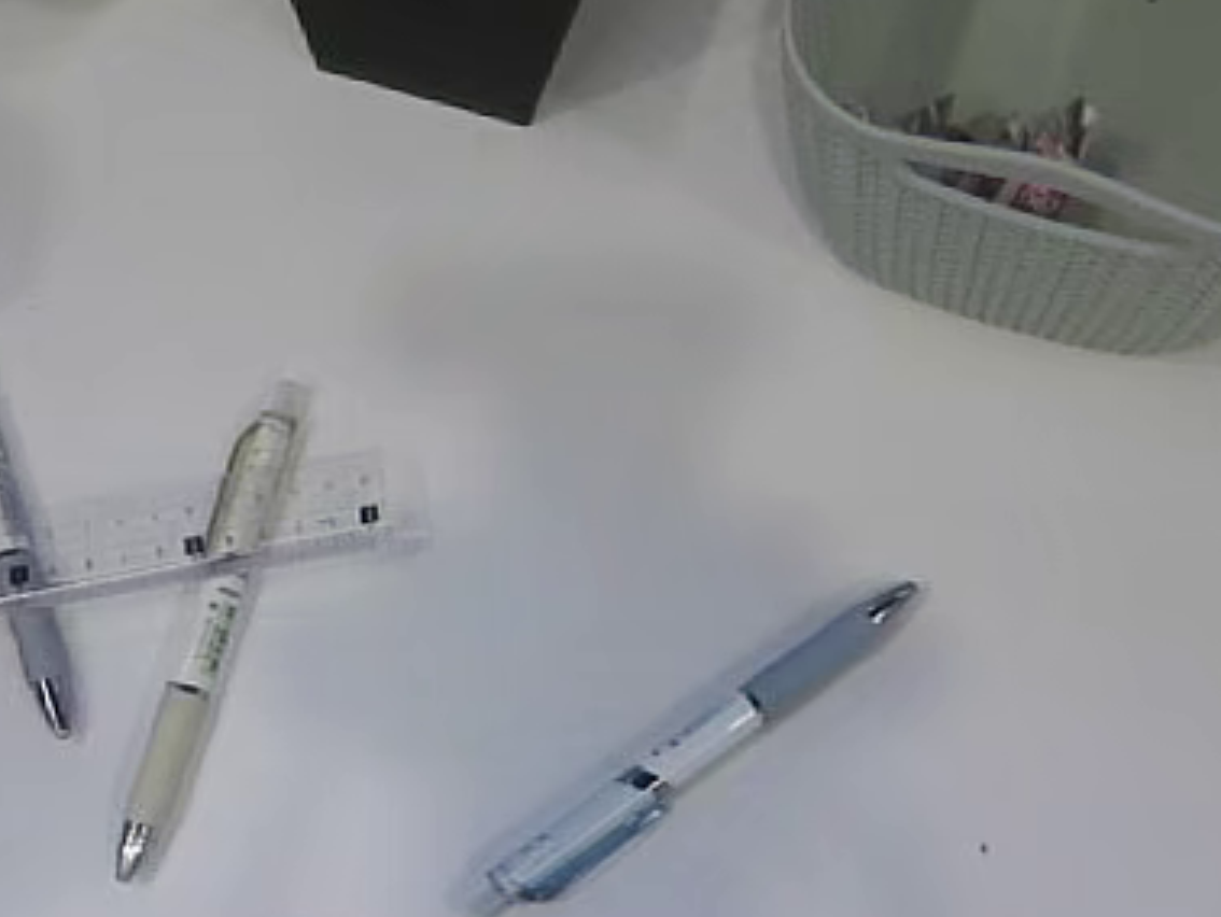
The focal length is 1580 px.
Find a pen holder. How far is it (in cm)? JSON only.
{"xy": [476, 43], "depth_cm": 45.3}
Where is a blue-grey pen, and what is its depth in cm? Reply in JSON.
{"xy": [631, 802], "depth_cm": 41.4}
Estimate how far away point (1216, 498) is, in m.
0.431
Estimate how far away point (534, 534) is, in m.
0.447
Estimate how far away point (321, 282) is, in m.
0.474
